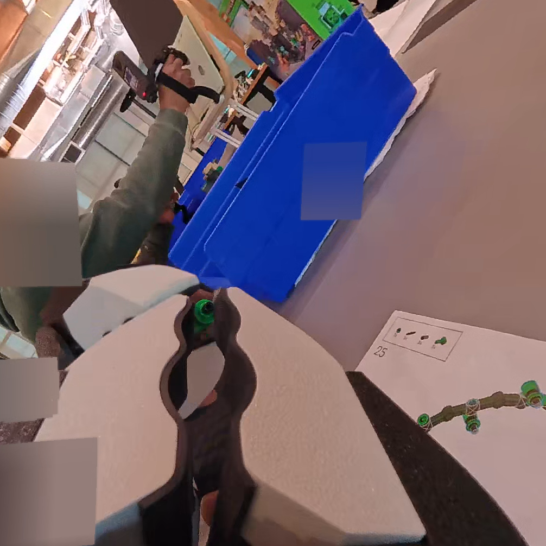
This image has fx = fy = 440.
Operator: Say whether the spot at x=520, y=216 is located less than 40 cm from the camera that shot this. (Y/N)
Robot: Y
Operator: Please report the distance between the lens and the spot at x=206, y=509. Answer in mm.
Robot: about 289 mm
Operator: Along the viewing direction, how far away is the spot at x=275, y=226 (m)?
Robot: about 0.442 m
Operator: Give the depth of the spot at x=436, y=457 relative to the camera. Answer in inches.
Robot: about 3.0 in
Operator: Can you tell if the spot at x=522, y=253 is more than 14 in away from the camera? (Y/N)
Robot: N
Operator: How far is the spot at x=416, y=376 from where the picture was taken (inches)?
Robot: about 9.4 in
